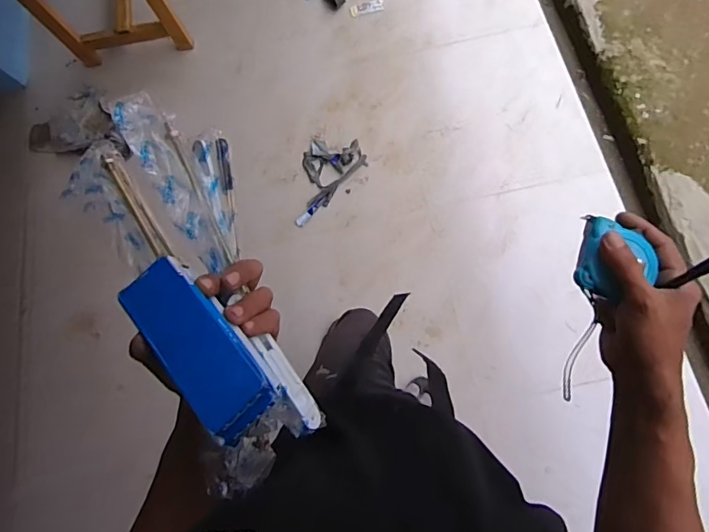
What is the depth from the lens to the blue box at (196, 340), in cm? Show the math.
Edge pixels: (140, 275), (255, 421)
Physical size across the view ~ 15.0 cm
Size in the image = sqrt((255 - 140)**2 + (421 - 275)**2) = 186 px
Focal length ~ 460 px
Depth = focal length * physical size / size in the image = 460 * 15.0 / 186 = 37.1 cm
